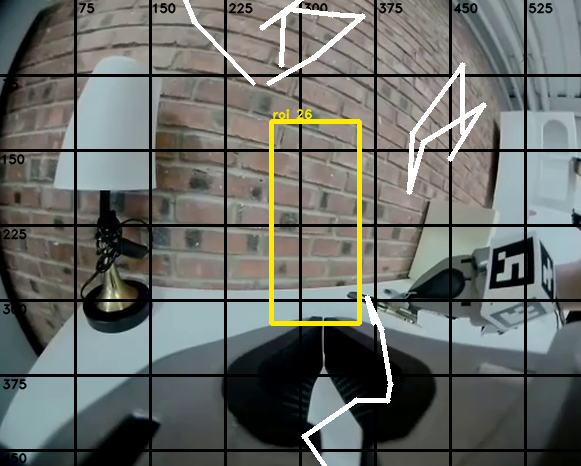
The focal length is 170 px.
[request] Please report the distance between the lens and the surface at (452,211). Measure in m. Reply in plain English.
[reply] Maybe 0.429 m.
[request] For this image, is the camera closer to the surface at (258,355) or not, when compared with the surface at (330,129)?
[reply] Yes
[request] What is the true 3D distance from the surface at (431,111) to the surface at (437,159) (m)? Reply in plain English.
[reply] ~0.186 m
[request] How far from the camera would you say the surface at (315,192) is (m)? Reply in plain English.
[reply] Estimated at 0.392 m.
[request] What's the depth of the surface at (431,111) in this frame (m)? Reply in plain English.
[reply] Roughly 0.424 m.
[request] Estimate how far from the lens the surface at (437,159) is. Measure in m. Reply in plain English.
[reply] Roughly 0.487 m.
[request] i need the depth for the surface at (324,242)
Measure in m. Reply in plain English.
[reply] It's roughly 0.435 m from the lens.
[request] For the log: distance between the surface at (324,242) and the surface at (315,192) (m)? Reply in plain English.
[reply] 0.131 m or so.
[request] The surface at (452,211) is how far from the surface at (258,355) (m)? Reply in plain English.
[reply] approx 0.674 m
